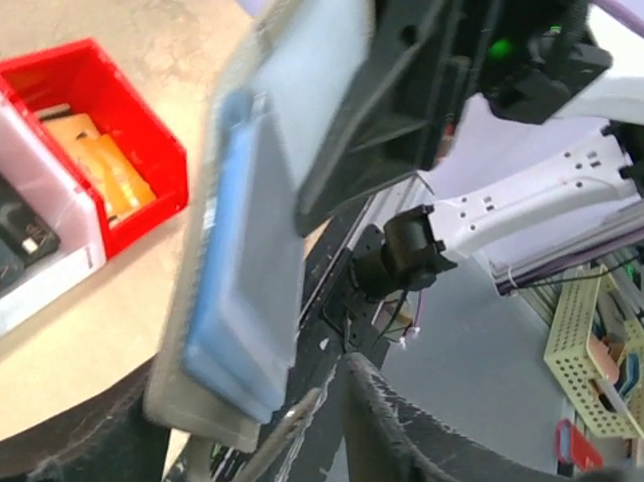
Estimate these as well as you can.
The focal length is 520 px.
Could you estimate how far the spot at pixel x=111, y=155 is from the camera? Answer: 532 millimetres.
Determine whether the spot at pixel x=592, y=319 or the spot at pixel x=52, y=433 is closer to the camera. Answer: The spot at pixel x=52, y=433.
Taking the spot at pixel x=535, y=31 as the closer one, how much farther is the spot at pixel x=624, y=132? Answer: 212 millimetres.
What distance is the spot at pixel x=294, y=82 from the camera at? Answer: 157 millimetres.
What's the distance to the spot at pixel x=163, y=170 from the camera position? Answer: 530 millimetres.
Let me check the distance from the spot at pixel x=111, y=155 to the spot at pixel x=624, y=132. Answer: 502 millimetres.
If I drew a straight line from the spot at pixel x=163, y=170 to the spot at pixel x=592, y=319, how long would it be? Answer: 799 millimetres.
